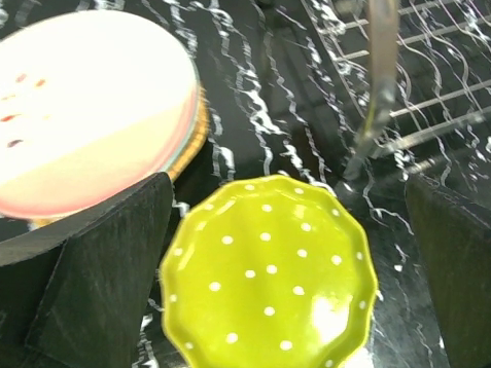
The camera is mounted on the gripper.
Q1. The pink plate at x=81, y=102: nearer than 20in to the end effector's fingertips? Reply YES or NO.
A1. YES

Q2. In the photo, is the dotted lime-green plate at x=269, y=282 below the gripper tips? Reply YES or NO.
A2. YES

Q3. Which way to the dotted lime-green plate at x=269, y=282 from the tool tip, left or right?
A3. left

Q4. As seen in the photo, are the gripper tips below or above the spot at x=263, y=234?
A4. above

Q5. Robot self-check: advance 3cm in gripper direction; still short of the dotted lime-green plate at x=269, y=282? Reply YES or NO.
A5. YES

